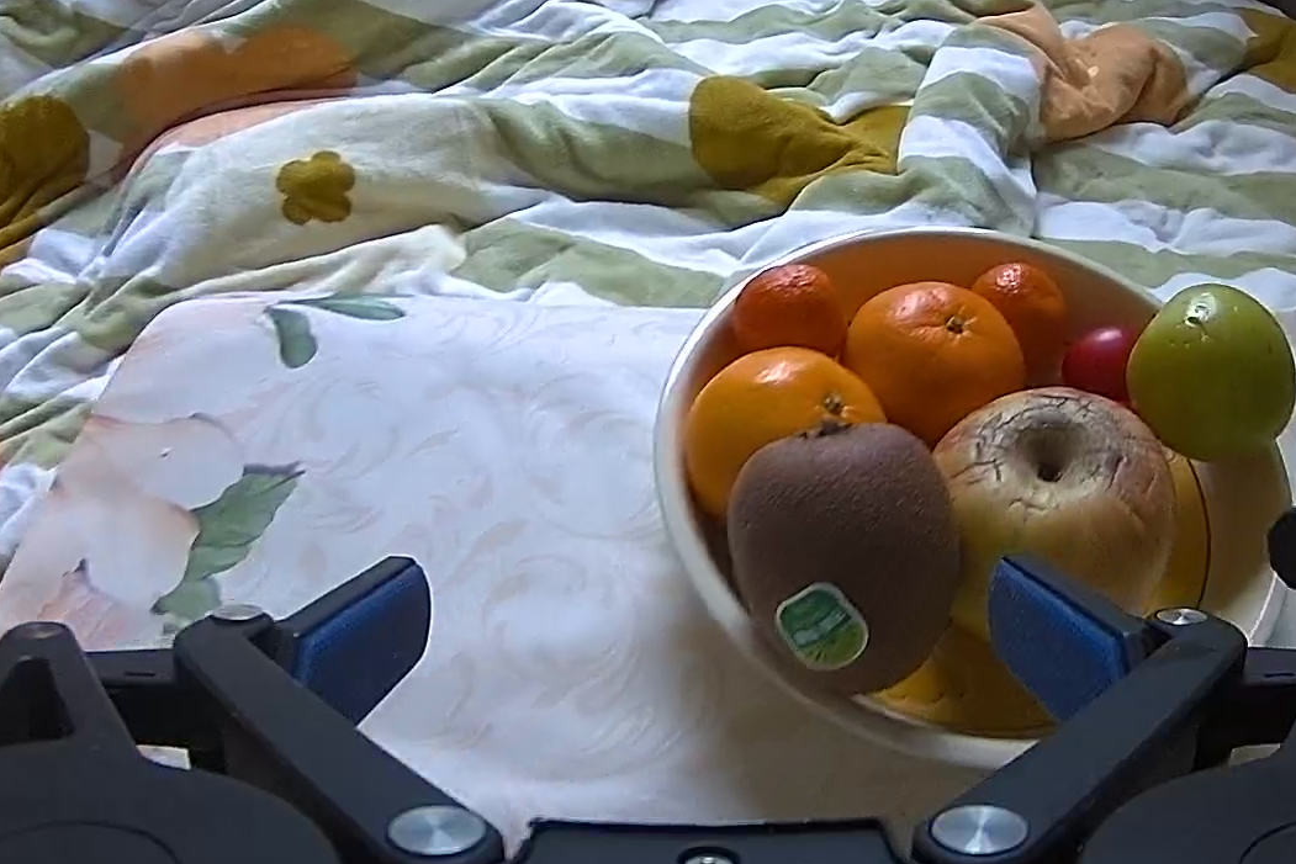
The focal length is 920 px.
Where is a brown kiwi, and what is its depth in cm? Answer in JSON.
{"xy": [844, 556], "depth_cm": 19.1}
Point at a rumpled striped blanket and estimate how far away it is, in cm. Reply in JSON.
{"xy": [585, 112], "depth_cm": 69.4}
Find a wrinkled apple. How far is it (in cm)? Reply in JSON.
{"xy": [1059, 494], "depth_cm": 20.7}
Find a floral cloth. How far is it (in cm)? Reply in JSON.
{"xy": [486, 457], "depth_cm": 29.3}
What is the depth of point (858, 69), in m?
0.80
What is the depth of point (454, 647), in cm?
24.6
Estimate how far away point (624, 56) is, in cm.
73.8
